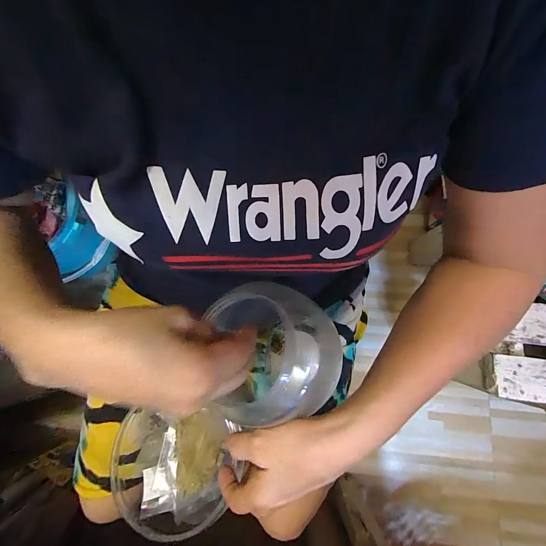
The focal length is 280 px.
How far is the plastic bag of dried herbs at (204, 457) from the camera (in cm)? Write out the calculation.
Opposite edges: (201, 409), (197, 514)
Actual span: about 10.9 cm
Span in pixels = sqrt((201 - 197)^2 + (514 - 409)^2) = 105 px
Depth = focal length * actual span / span in pixels = 280 * 10.9 / 105 = 29.1 cm
